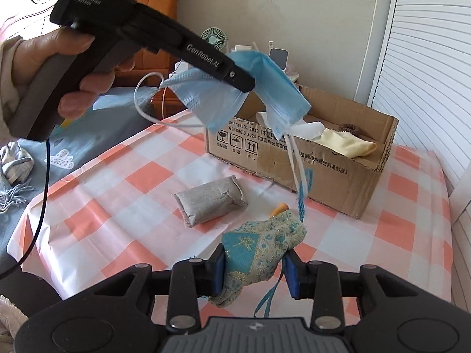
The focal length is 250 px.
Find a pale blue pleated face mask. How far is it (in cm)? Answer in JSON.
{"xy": [214, 100], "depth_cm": 20.9}
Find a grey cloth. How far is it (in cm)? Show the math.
Pixel: (202, 203)
Edge pixels: (181, 211), (241, 189)
Size in pixels = sqrt((241 - 181)^2 + (211 - 189)^2) = 64 px
Physical size: about 7.6 cm
Depth = focal length * physical size / size in pixels = 250 * 7.6 / 64 = 29.7 cm
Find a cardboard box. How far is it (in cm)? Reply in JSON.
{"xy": [344, 184], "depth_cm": 27.1}
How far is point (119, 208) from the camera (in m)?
0.28
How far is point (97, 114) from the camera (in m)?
0.66
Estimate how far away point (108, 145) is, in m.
0.58
